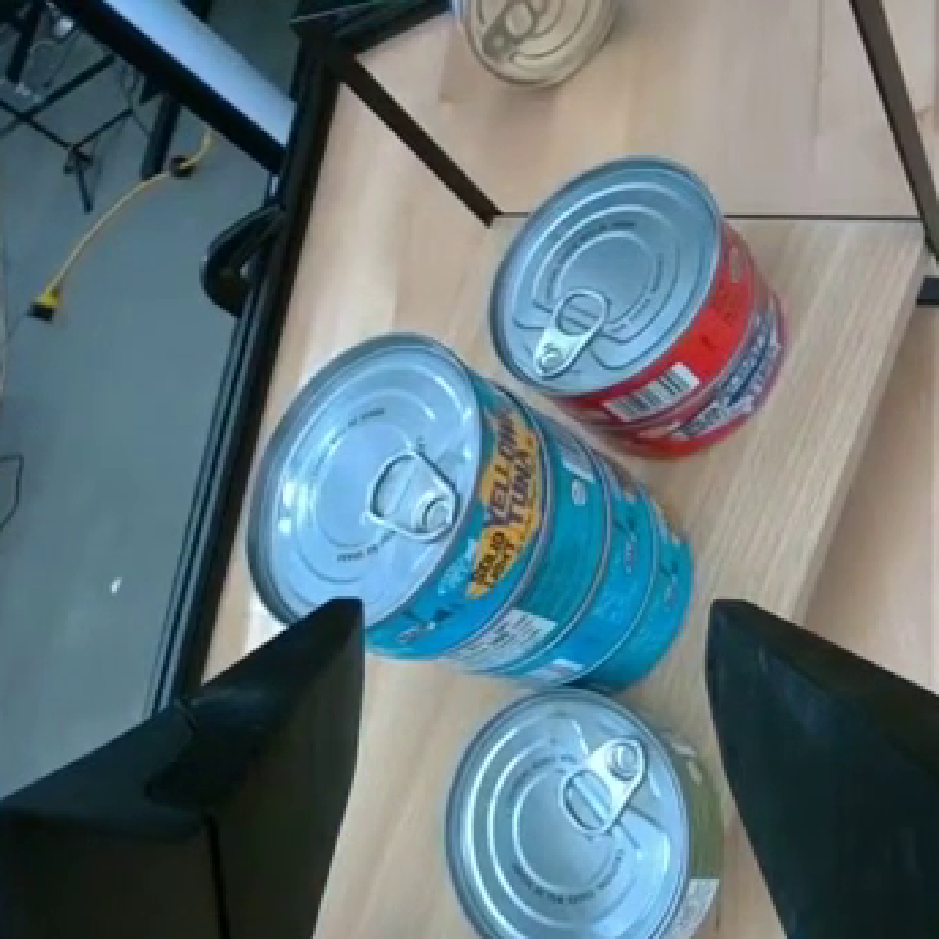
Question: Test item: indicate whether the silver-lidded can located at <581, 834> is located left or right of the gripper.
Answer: Right

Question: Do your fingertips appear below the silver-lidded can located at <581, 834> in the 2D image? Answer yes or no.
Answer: No

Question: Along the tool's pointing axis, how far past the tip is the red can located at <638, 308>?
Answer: 18.1 cm

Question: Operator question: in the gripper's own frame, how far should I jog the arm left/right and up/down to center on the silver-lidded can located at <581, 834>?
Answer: Right by 2.9 cm and down by 12.6 cm

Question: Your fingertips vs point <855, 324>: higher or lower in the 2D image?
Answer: Lower

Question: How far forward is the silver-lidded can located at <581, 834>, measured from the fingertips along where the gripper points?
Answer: 11.5 cm

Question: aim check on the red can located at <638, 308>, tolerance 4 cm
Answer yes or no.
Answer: No

